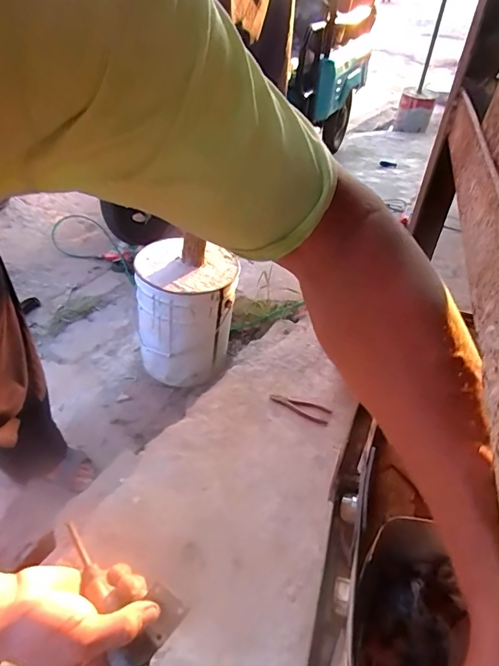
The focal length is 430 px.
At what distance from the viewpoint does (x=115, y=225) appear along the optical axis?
1914mm

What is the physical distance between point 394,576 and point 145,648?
20.7 centimetres

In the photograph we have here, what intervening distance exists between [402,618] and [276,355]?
3.137ft

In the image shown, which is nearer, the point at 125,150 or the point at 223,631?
the point at 125,150

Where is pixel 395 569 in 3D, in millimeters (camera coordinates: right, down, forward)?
(112, 181, 330)

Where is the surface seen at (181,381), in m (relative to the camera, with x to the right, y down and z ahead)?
(-0.214, 0.151, 1.349)

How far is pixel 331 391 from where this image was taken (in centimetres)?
116.9

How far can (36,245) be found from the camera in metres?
2.016

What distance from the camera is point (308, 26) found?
7.612ft

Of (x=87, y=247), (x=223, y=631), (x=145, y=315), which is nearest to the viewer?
(x=223, y=631)

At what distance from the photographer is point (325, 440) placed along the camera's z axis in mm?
1019

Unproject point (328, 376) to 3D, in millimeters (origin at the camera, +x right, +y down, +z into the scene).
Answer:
(220, 119, 1195)

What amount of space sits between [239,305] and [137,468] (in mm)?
733

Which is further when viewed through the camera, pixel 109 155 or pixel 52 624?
pixel 52 624

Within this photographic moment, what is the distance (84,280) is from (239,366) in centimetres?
95.9

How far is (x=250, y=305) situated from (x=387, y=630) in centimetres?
127.0

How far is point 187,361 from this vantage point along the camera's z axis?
1313 millimetres

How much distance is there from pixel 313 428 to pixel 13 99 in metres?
0.971

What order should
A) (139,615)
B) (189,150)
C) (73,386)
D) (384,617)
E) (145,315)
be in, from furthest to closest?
(73,386) → (145,315) → (139,615) → (384,617) → (189,150)

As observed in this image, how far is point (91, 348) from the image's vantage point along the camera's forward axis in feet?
4.929

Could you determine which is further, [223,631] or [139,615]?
[223,631]

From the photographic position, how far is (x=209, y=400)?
3.692 ft

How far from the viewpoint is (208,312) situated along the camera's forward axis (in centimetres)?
119.7
